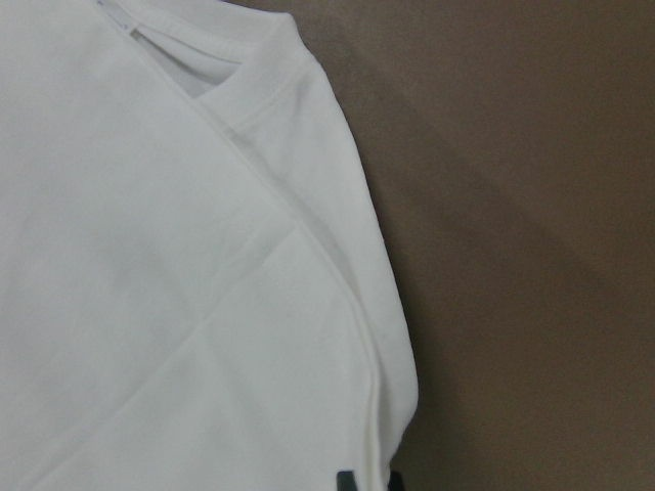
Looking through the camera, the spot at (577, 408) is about 0.186 m away.
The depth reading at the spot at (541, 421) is 0.189 m.
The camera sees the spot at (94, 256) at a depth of 0.232 m.
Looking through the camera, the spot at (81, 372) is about 0.228 m away.
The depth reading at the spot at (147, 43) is 0.233 m.
